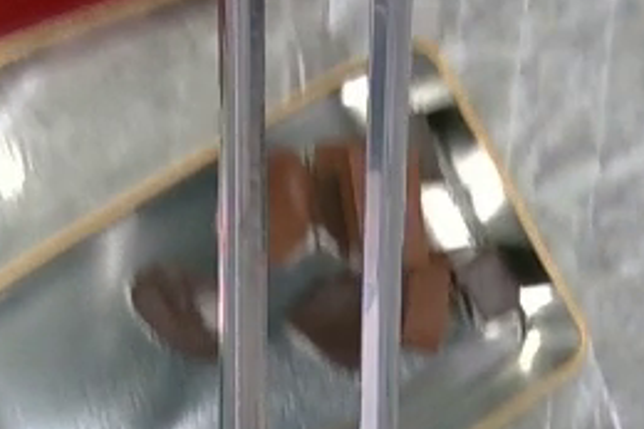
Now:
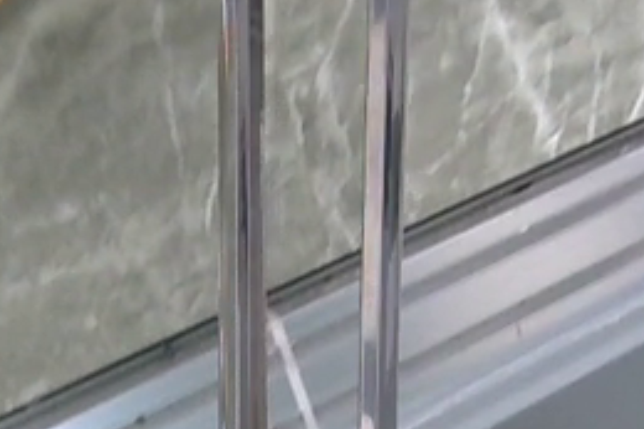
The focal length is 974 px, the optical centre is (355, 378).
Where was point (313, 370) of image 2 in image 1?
out of view
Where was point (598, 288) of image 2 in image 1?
out of view
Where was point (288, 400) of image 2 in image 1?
out of view
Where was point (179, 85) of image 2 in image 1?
out of view
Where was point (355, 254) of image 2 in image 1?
out of view
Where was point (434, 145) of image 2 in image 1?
out of view
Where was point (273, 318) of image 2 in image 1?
out of view
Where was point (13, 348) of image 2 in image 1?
out of view
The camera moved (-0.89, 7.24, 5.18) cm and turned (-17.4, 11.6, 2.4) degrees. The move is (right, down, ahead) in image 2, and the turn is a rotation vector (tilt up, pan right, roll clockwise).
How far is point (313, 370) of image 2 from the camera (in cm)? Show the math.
Match in image 1: out of view, so can't triangulate
Depth by eye ≈ 36.6 cm
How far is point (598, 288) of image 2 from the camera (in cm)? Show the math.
Match in image 1: out of view, so can't triangulate
Depth by eye ≈ 41.5 cm
